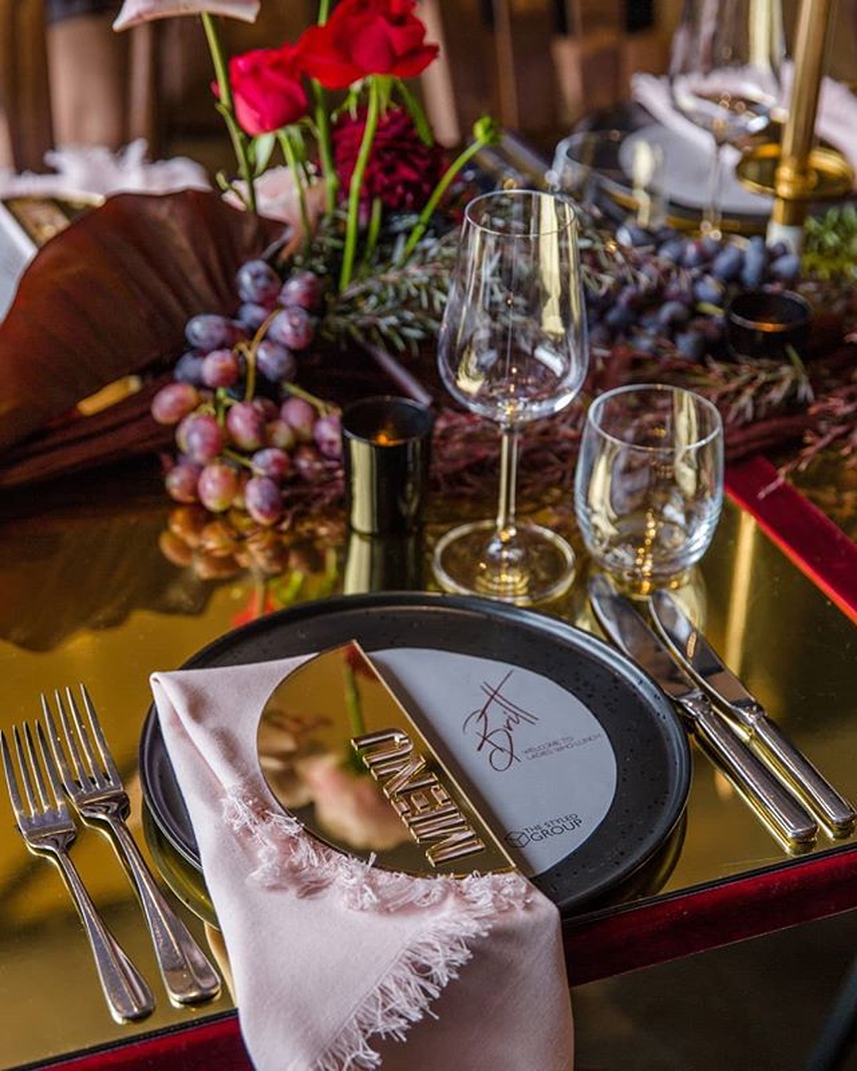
Q1. Planning a pinch grasp: is the bunch of grapes at (x=248, y=402) narrower than the 10 inches finger gap?
Options: No | Yes
A1. Yes

Q2. What's the spatial distance between the silver knife at (x=702, y=715) and the bunch of grapes at (x=248, y=402)?
Options: 14.2 inches | 9.8 inches
A2. 14.2 inches

Q3. Tell me how long the speckled ceramic plate at (x=494, y=726) is, end to end.
Options: 45.8 inches | 9.6 inches | 100.2 inches | 21.0 inches
A3. 9.6 inches

Q4. Which is the closer of the two, the black charger plate at (x=501, y=641) or the bunch of grapes at (x=248, y=402)?
Options: the bunch of grapes | the black charger plate
A4. the black charger plate

